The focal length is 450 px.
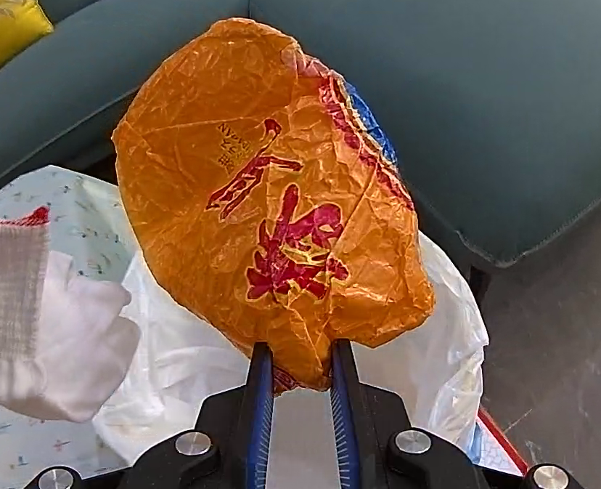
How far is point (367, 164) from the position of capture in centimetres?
12.8

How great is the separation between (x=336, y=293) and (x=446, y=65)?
0.518 meters

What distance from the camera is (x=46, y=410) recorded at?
0.127 m

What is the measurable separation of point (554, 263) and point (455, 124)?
45.7 centimetres

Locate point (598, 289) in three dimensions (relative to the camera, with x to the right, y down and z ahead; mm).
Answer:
(569, 85, 724)

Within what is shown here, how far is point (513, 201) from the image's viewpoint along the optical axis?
45.3 cm

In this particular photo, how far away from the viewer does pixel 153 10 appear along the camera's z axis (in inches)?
34.60

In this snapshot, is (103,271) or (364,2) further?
(364,2)

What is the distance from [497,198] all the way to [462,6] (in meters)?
0.355

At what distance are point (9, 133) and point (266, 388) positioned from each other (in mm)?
948

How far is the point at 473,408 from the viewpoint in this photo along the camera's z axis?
0.235 metres

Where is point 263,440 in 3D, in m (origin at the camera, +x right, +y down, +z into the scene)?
(-0.008, 0.040, 0.087)

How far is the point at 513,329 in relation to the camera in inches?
28.29

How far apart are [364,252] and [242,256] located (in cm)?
3.3

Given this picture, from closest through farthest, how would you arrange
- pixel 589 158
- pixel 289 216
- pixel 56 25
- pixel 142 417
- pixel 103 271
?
1. pixel 289 216
2. pixel 142 417
3. pixel 103 271
4. pixel 589 158
5. pixel 56 25

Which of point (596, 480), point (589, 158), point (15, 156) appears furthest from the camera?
point (15, 156)

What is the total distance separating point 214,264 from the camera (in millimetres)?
129

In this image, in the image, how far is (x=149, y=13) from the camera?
2.869 ft

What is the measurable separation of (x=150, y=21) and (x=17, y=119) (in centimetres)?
35.6

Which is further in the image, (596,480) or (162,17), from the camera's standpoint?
(162,17)

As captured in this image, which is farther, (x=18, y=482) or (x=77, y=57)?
(x=77, y=57)

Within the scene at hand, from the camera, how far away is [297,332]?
0.112m

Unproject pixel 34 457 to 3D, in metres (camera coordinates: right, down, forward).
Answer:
(-0.210, 0.167, 0.281)
